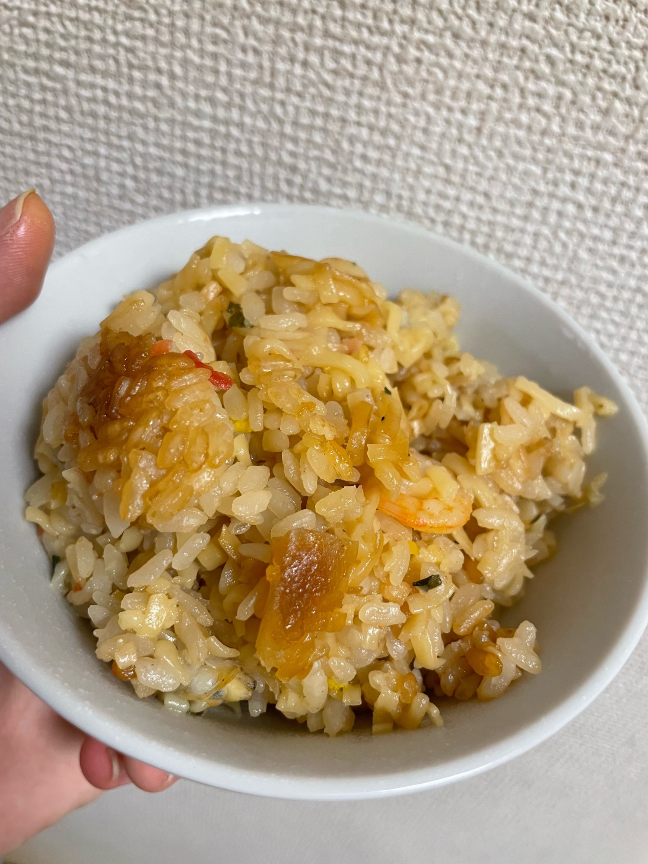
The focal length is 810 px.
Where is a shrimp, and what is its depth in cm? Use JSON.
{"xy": [428, 511], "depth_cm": 15.0}
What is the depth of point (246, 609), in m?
0.14
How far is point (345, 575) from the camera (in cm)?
13.8
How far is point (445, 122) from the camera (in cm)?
18.1
